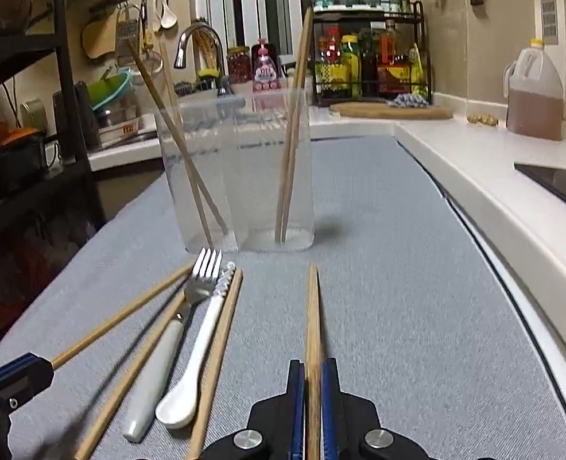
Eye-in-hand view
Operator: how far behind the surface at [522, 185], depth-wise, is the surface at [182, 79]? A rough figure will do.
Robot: ~98 cm.
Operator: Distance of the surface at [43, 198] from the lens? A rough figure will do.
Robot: ~71 cm.
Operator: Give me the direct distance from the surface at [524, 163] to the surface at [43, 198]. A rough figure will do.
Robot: ~97 cm.
